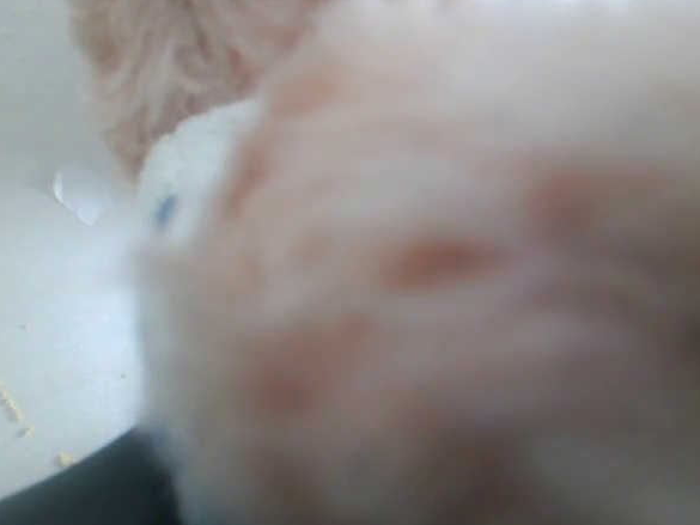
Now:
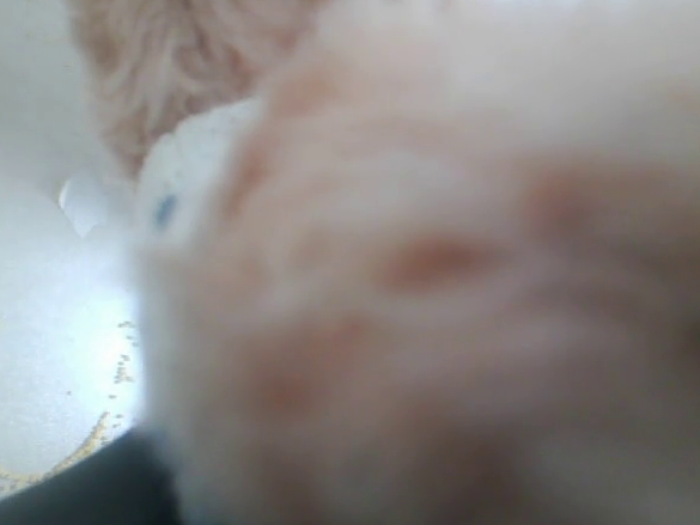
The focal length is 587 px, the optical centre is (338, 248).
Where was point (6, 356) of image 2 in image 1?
[47, 355]
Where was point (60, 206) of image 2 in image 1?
[58, 199]
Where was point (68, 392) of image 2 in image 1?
[122, 377]
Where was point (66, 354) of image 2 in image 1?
[109, 341]
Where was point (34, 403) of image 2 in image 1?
[89, 394]
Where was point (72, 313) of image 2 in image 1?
[103, 301]
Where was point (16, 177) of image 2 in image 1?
[3, 181]
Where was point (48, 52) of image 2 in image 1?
out of view
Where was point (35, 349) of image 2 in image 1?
[74, 343]
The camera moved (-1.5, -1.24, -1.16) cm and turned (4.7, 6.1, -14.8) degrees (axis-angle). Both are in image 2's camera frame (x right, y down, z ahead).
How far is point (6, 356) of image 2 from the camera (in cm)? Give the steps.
In image 1: (47, 355)
Lens distortion: small
Without the rotation = (47, 355) rotated by (-4.7, -6.1, 14.8) degrees = (-66, 320)
Disparity in x = -66 - 6 = -72 px
Pixels from centre = -66 - 338 = -404 px
Depth = (focal length · move right - pixels from centre · move ahead) / disparity = (587 · (-1.5) - (-404) · (-1.16)) / (-72) = (-880.5 - 468.64) / (-72) = -1349.14 / (-72) = 18.7 cm
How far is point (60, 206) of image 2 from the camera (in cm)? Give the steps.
In image 1: (58, 199)
Lens distortion: small
Without the rotation = (58, 199) rotated by (-4.7, -6.1, 14.8) degrees = (-2, 164)
Disparity in x = -2 - 60 = -62 px
Pixels from centre = -2 - 338 = -340 px
Depth = (focal length · move right - pixels from centre · move ahead) / disparity = (587 · (-1.5) - (-340) · (-1.16)) / (-62) = (-880.5 - 394.4) / (-62) = -1274.9 / (-62) = 20.6 cm
